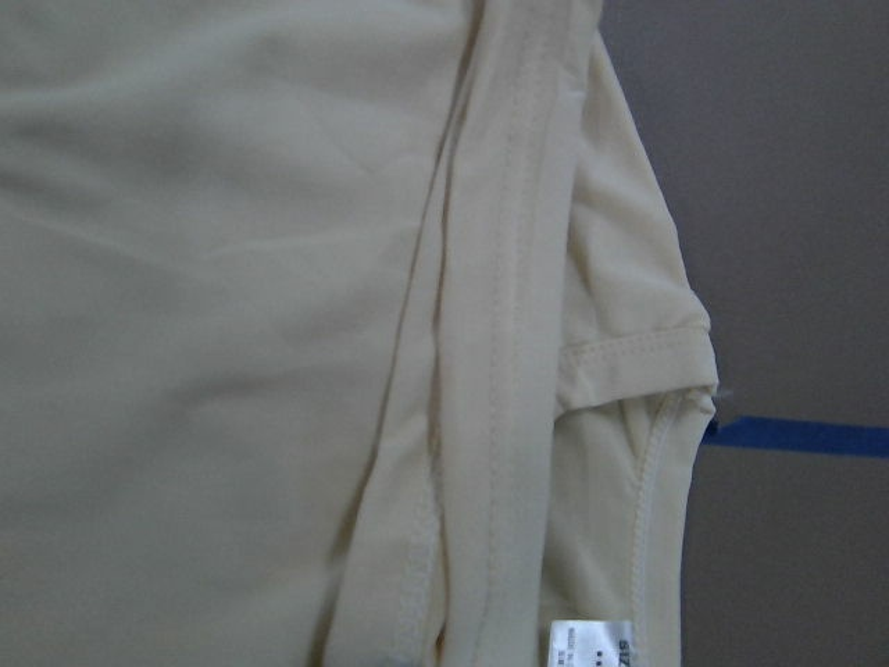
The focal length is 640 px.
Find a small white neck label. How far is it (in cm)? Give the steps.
Pixel: (578, 642)
Endpoints: (550, 643), (631, 643)
Apparent size = 631 − 550 = 81 px
True size ≈ 2.3 cm
Distance from the camera = focal length × true size / apparent size = 640 × 2.3 / 81 = 18.2 cm
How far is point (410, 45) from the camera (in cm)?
19.2
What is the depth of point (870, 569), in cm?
20.4
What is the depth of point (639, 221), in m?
0.196
